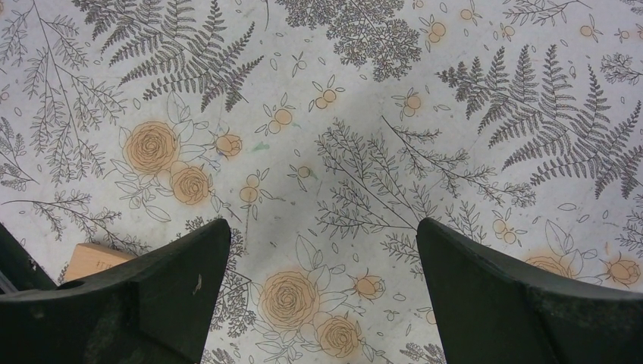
What is the depth gap between the gripper fingertips and the cloth seen at (324, 120), along the approach direction only (cm)? Number only.
Answer:
10.6
